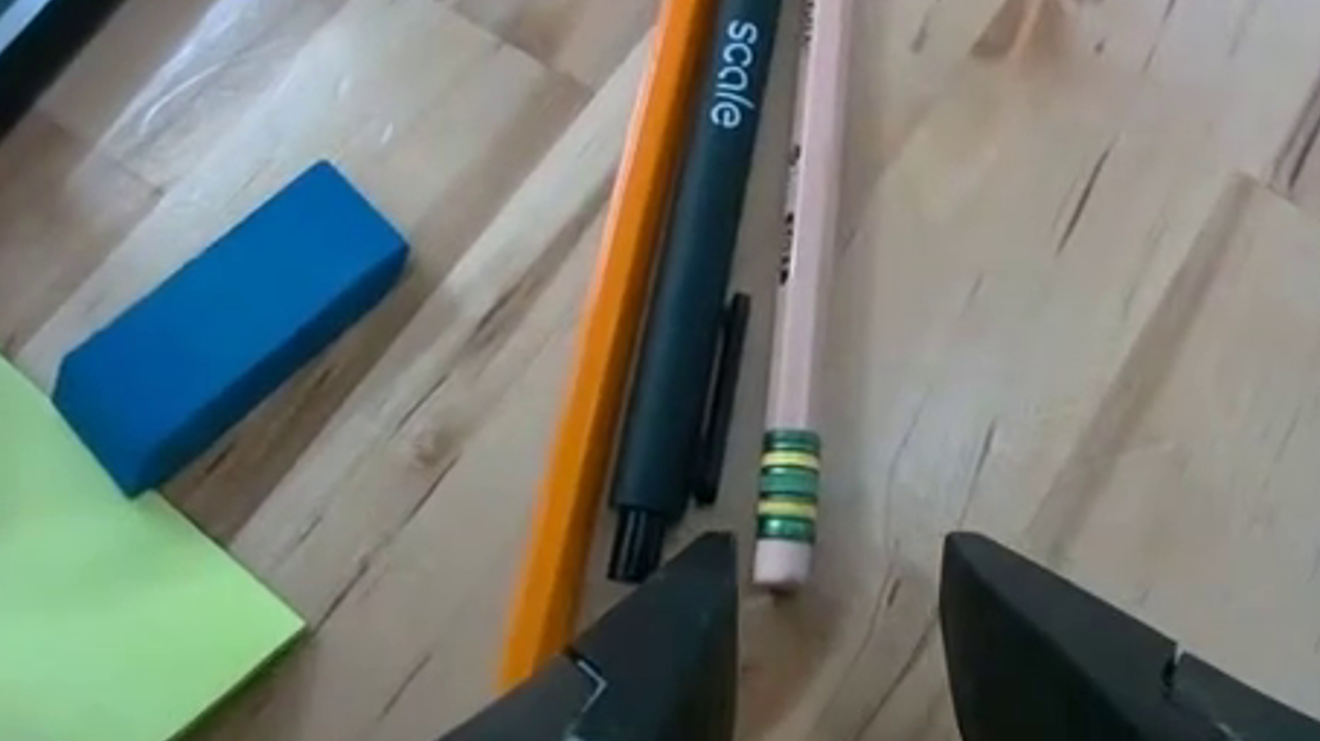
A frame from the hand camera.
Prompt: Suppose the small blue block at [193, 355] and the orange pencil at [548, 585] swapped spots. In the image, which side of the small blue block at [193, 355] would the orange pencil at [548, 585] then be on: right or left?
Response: left

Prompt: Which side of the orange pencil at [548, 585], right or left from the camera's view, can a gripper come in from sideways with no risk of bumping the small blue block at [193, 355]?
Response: right

